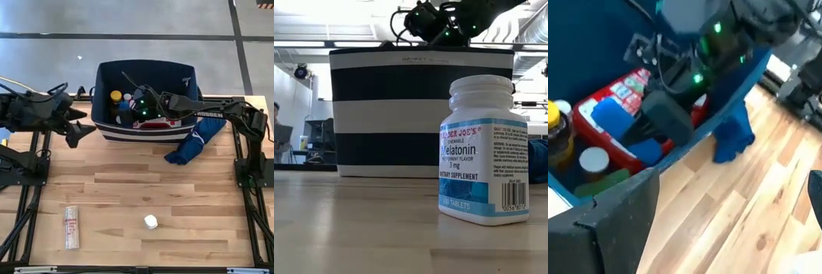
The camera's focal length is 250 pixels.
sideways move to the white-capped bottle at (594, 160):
21.3 centimetres left
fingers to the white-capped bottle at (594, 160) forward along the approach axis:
27.3 centimetres
